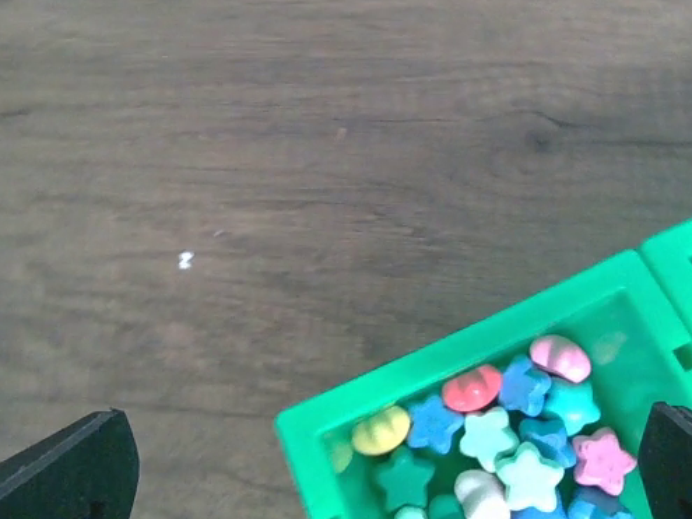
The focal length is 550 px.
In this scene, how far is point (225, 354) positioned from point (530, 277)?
140 mm

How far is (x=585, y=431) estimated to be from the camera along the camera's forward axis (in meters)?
0.216

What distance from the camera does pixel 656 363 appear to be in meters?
0.160

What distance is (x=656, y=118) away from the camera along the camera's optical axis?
0.253 metres

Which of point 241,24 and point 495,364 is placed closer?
point 495,364

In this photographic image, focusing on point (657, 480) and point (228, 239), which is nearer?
point (657, 480)

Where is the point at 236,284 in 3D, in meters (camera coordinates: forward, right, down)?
(0.256, -0.050, 0.011)

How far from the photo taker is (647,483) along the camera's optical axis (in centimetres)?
9.1

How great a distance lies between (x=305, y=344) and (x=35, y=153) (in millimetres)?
176

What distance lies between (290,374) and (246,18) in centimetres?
19.1

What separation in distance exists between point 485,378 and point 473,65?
159 millimetres

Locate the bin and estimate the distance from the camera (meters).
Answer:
[394, 395], 0.159 meters

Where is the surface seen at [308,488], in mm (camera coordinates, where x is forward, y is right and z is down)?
(154, -10, 63)

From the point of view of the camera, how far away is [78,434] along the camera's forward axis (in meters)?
0.086

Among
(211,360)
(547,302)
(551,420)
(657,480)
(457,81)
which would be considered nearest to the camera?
(657,480)

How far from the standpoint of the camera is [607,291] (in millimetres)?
159

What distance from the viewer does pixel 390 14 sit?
28.7 centimetres

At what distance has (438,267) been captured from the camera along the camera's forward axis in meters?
0.246
